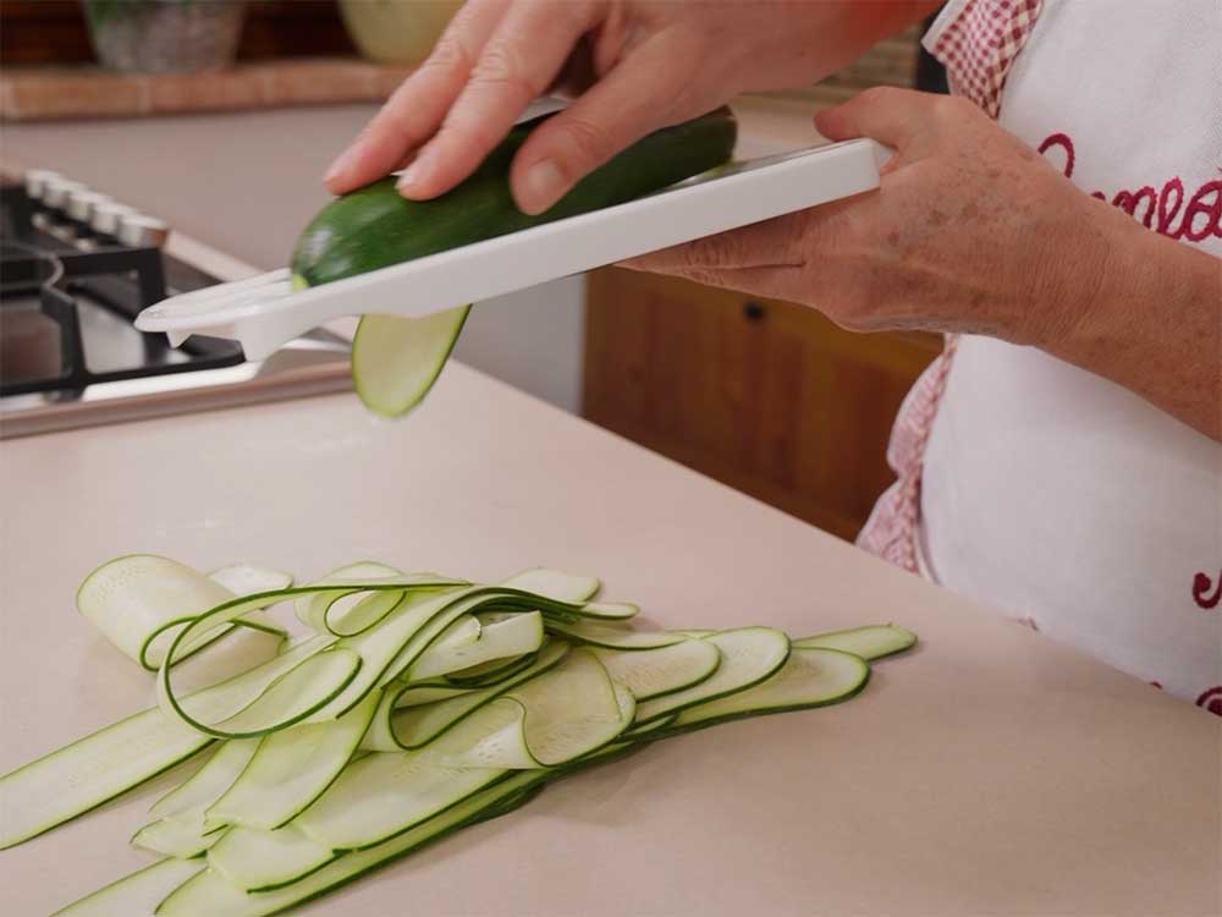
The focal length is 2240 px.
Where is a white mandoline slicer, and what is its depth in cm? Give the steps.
Location: (527, 250)
Edges: (142, 329), (881, 164)
Apparent size = sqrt((881 - 142)^2 + (329 - 164)^2) = 757 px
True size: about 27.4 cm
Depth = focal length * true size / apparent size = 2240 * 27.4 / 757 = 81.1 cm
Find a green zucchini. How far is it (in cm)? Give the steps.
Location: (467, 221)
Edges: (295, 284), (727, 111)
Apparent size = sqrt((727 - 295)^2 + (284 - 111)^2) = 465 px
True size: about 18.5 cm
Depth = focal length * true size / apparent size = 2240 * 18.5 / 465 = 89.1 cm
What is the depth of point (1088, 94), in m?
1.101
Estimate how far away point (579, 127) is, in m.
0.880
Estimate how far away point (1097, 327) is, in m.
0.955
